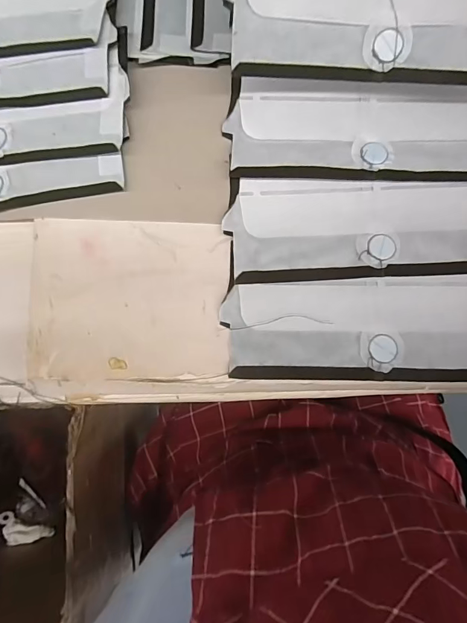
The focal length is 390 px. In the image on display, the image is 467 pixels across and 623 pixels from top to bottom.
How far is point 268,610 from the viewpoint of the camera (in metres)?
0.23

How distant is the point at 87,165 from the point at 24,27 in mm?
139

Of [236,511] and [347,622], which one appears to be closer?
[347,622]

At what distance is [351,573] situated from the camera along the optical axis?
232mm

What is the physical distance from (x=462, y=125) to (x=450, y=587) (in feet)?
1.06

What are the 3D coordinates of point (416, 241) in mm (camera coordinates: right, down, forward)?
(147, -57, 300)

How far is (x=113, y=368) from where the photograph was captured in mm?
307

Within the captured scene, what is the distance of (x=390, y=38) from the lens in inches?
10.70

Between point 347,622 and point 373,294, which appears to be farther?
point 373,294

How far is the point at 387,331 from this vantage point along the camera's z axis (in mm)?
295

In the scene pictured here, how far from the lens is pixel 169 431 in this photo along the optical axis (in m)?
0.53

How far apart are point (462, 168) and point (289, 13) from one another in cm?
17.8

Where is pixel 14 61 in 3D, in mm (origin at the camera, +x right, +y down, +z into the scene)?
(-186, -215, 336)

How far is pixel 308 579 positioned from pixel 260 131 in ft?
1.05

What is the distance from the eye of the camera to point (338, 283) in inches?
11.94

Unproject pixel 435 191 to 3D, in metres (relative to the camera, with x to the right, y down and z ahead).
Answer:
(0.166, -0.099, 0.303)

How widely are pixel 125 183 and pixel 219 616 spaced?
0.991ft

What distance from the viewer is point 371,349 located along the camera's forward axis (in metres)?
0.29

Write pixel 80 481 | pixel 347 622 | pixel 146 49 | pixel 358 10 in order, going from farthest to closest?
1. pixel 80 481
2. pixel 146 49
3. pixel 358 10
4. pixel 347 622

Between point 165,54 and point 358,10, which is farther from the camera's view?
point 165,54

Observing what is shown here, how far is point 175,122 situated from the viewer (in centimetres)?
32.1

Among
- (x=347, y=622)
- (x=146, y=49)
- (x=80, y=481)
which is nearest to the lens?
(x=347, y=622)

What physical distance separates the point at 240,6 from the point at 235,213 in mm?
141
